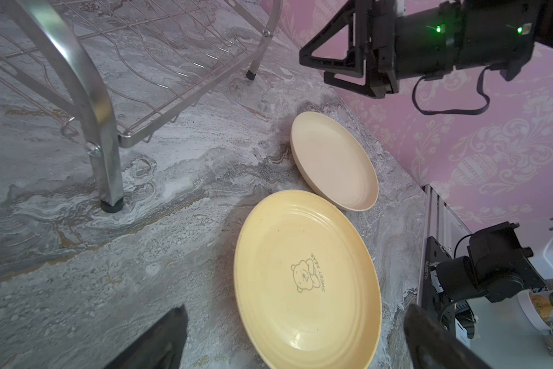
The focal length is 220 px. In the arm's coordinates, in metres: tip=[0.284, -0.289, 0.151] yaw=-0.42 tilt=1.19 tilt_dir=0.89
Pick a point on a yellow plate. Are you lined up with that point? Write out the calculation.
Yellow plate: at (305, 279)
Going straight down, the gripper lands at: (203, 346)
Gap right in the picture ≈ 0.104 m
Gap up in the picture ≈ 0.066 m
Picture right, in the arm's axes = (cos(yaw), sin(yaw)) = (cos(-0.42), sin(-0.42)) = (0.913, -0.408)
Picture up, in the arm's axes = (-sin(yaw), cos(yaw)) = (0.408, 0.913)
Move = gap right × picture right + gap up × picture up = 0.104 × (0.913, -0.408) + 0.066 × (0.408, 0.913) = (0.122, 0.018) m
New position = tip + move = (0.284, -0.289) + (0.122, 0.018) = (0.406, -0.271) m
Length of the move = √(0.122² + 0.018²) = 0.123 m
Lined up (within 0.02 m)? 0.123 ≥ 0.02, so no
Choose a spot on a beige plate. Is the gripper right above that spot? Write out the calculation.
Beige plate: at (330, 157)
Going straight down, the gripper lands at: (203, 346)
Gap right in the picture ≈ 0.172 m
Gap up in the picture ≈ 0.292 m
Picture right, in the arm's axes = (cos(yaw), sin(yaw)) = (cos(-0.42), sin(-0.42)) = (0.913, -0.408)
Picture up, in the arm's axes = (-sin(yaw), cos(yaw)) = (0.408, 0.913)
Move = gap right × picture right + gap up × picture up = 0.172 × (0.913, -0.408) + 0.292 × (0.408, 0.913) = (0.276, 0.196) m
New position = tip + move = (0.284, -0.289) + (0.276, 0.196) = (0.560, -0.093) m
Length of the move = √(0.276² + 0.196²) = 0.339 m
Lined up (within 0.02 m)? 0.339 ≥ 0.02, so no
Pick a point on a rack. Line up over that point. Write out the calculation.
Rack: at (139, 52)
Going straight down, the gripper lands at: (203, 346)
Gap right in the picture ≈ -0.158 m
Gap up in the picture ≈ 0.306 m
Picture right, in the arm's axes = (cos(yaw), sin(yaw)) = (cos(-0.42), sin(-0.42)) = (0.913, -0.408)
Picture up, in the arm's axes = (-sin(yaw), cos(yaw)) = (0.408, 0.913)
Move = gap right × picture right + gap up × picture up = -0.158 × (0.913, -0.408) + 0.306 × (0.408, 0.913) = (-0.019, 0.344) m
New position = tip + move = (0.284, -0.289) + (-0.019, 0.344) = (0.265, 0.055) m
Length of the move = √((-0.019)² + 0.344²) = 0.345 m
Lined up before the move (within 0.02 m)? 0.345 ≥ 0.02, so no
